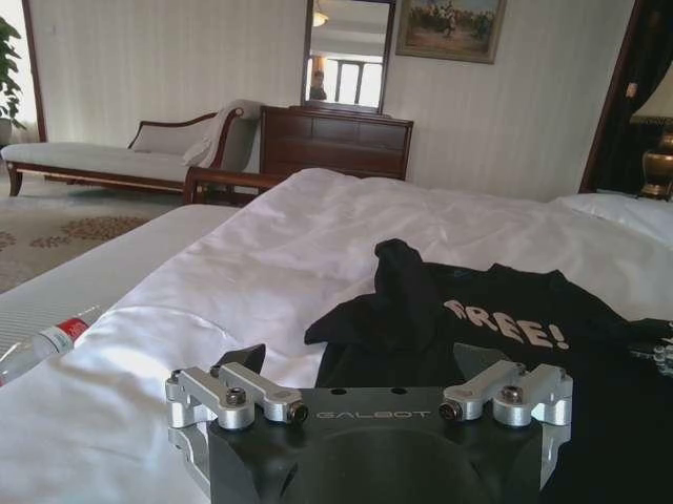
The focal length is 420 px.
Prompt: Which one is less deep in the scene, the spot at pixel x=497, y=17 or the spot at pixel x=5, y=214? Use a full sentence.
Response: Of the two, the spot at pixel x=497, y=17 and the spot at pixel x=5, y=214, the one nearest the camera is the spot at pixel x=5, y=214.

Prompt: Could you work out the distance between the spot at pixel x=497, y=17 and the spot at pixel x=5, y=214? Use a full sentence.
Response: The direct distance between the spot at pixel x=497, y=17 and the spot at pixel x=5, y=214 works out to 3.88 m.

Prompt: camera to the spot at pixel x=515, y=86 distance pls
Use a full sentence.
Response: From where the picture was taken, the spot at pixel x=515, y=86 is about 3.41 m away.

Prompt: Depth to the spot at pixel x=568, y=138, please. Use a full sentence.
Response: Looking through the camera, the spot at pixel x=568, y=138 is about 3.50 m away.

